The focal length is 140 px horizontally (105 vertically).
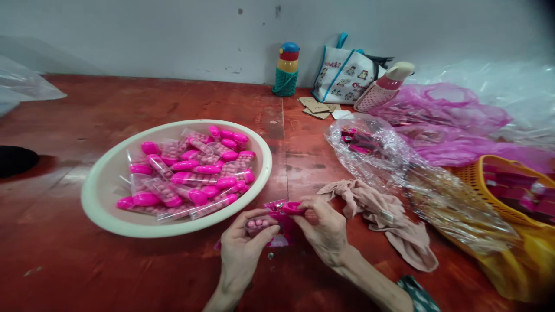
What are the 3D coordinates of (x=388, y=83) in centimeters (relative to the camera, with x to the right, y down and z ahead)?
(36.9, -32.3, 46.4)

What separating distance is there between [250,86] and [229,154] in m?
0.538

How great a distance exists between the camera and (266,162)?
0.262 meters

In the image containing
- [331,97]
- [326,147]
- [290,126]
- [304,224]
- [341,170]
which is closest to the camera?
[304,224]

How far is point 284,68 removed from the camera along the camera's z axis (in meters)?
0.502

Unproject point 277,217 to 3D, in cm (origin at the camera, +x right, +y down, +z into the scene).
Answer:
(-0.6, 17.2, 28.3)

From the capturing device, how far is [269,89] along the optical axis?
634mm

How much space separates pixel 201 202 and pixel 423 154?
50.3cm

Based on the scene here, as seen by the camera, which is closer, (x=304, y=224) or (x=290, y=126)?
(x=304, y=224)

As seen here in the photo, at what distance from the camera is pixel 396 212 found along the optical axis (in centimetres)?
26.4

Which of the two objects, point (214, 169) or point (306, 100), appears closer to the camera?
point (214, 169)

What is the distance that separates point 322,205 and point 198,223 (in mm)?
175

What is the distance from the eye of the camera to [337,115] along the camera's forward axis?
1.748ft

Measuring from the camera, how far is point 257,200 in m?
0.305

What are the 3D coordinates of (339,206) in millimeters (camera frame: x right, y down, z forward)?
(135, 159, 314)

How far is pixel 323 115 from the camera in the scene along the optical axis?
52.5cm

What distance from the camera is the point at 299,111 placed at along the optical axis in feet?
1.762

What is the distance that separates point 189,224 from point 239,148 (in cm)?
21.7

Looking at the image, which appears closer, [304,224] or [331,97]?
[304,224]

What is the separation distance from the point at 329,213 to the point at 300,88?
723 millimetres

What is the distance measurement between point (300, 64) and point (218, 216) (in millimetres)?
773

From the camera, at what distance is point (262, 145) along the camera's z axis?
0.289 m

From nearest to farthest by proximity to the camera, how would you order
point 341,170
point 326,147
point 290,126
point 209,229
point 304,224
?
point 304,224 < point 209,229 < point 341,170 < point 326,147 < point 290,126
